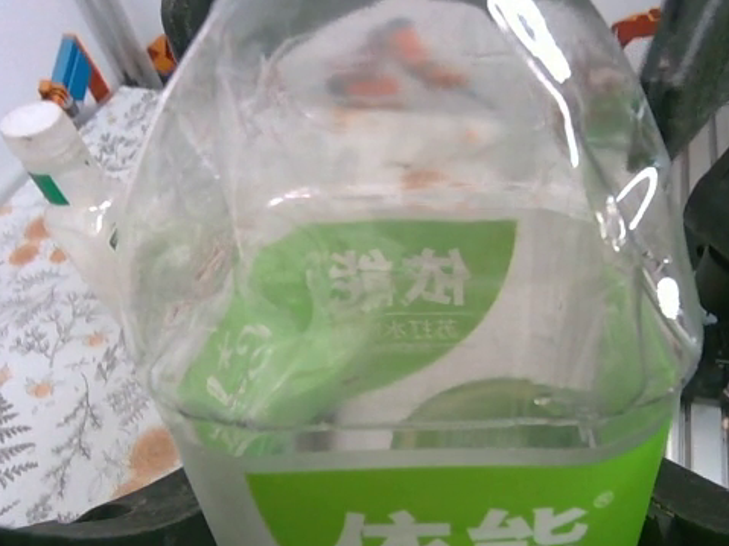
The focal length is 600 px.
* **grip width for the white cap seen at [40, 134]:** 4 cm
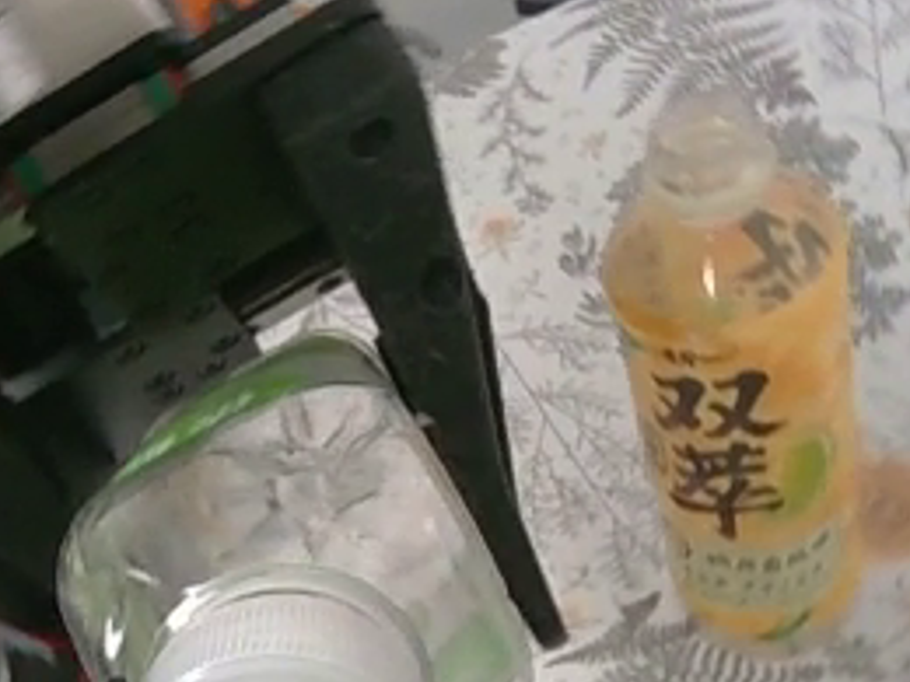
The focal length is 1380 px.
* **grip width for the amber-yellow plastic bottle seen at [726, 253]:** 6 cm
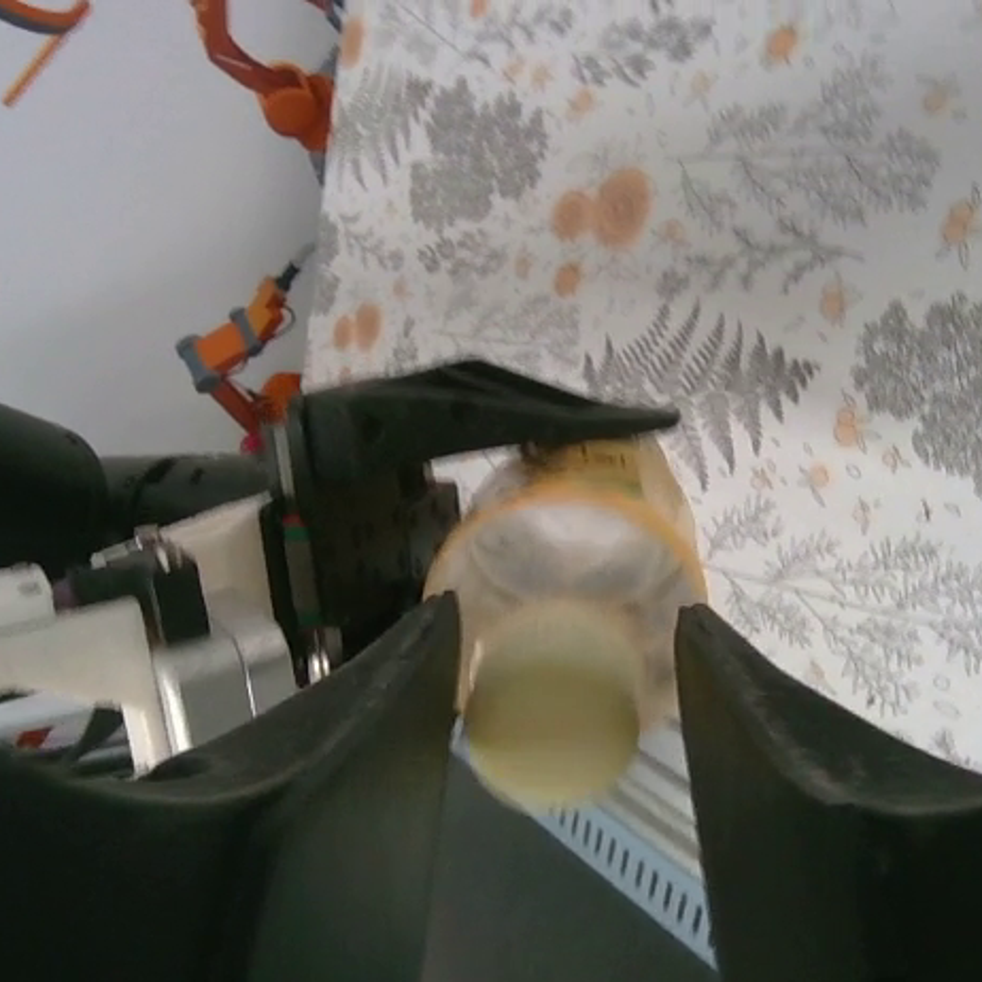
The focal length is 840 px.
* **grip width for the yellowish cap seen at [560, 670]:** 3 cm
